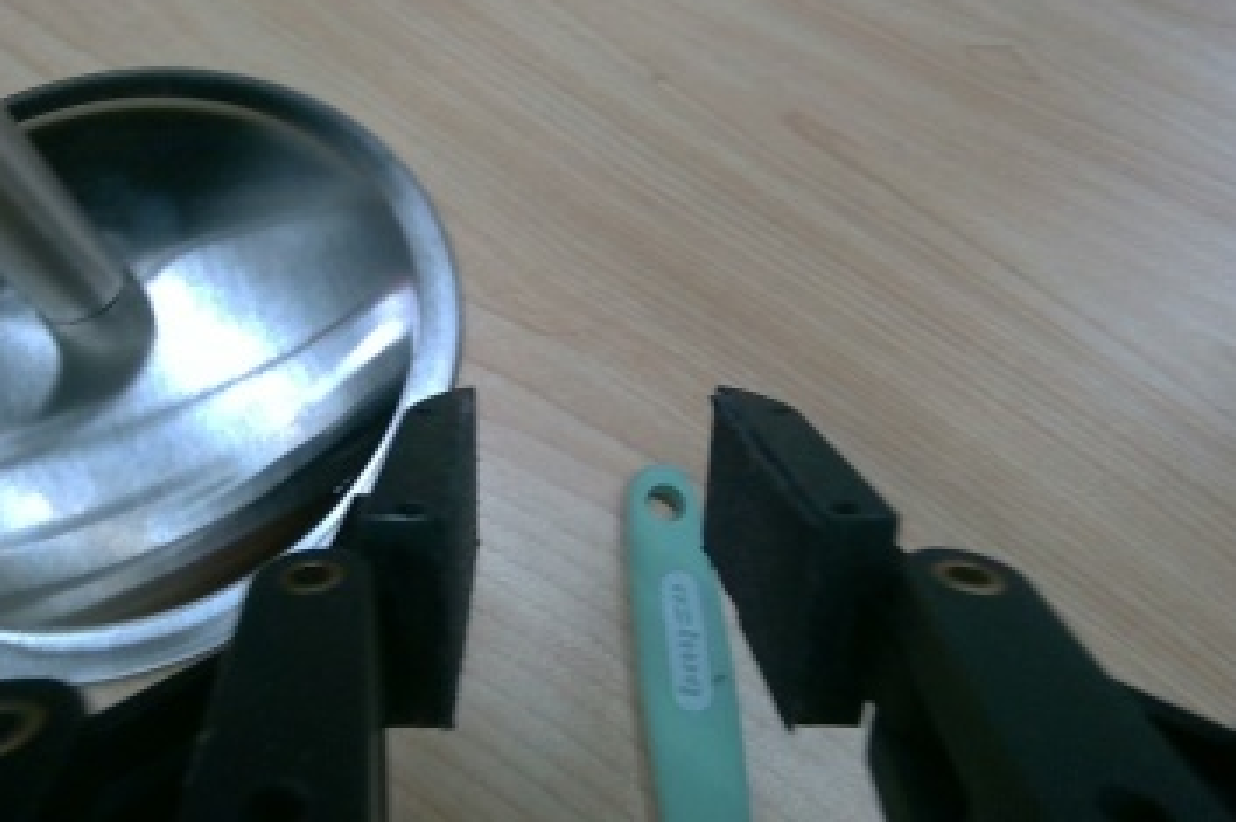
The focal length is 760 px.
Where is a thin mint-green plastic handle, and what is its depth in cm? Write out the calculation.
Location: (688, 694)
Edge pixels: (639, 651), (726, 640)
Size in pixels = sqrt((726 - 639)^2 + (651 - 640)^2) = 88 px
Actual size ≈ 1.6 cm
Distance from the camera = focal length * actual size / size in pixels = 760 * 1.6 / 88 = 13.8 cm
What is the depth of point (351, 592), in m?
0.07
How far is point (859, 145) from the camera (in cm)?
19.5
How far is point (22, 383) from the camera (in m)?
0.16
